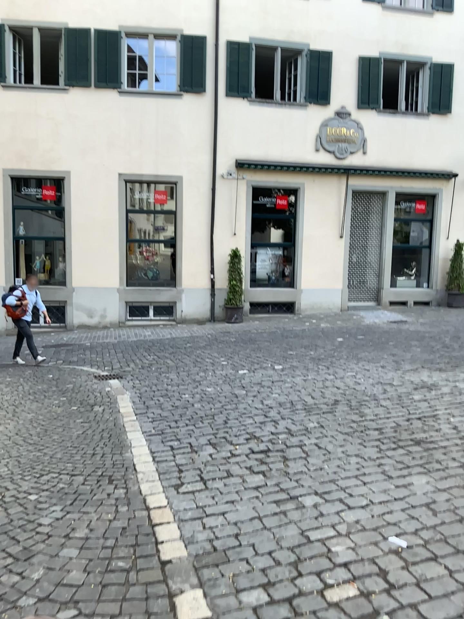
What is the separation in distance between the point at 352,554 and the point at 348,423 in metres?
2.20

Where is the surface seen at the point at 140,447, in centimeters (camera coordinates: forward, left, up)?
(426, 77, -115)

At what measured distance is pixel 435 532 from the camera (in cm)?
269

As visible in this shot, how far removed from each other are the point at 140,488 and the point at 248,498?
74cm

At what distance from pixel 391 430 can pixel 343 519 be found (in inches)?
68.1

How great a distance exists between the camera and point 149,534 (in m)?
2.78

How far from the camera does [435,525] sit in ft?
9.05

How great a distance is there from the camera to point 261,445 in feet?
13.8

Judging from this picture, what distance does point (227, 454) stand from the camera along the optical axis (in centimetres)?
402

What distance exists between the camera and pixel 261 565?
245cm

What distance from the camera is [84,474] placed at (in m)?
3.69

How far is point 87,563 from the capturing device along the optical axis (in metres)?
2.50

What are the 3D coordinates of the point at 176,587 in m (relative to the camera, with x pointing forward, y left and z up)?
(2.30, 0.25, -1.25)

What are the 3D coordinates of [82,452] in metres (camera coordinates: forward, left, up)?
(4.14, 1.21, -1.16)

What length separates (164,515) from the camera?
9.89ft
